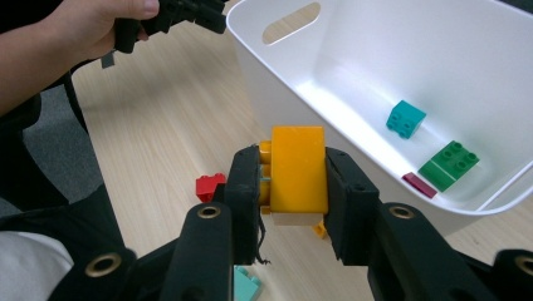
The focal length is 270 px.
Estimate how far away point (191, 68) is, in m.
0.439
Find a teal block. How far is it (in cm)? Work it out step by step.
Position in the image: (406, 117)
Opposite edges: (391, 111), (417, 127)
Span in pixels = sqrt((417 - 391)^2 + (127 - 111)^2) = 31 px
Physical span: about 3.2 cm
Distance = focal length * physical span / span in pixels = 270 * 3.2 / 31 = 27.9 cm
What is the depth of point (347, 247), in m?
0.078
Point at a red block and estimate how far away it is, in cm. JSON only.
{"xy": [208, 182], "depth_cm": 29.1}
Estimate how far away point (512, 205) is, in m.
0.133
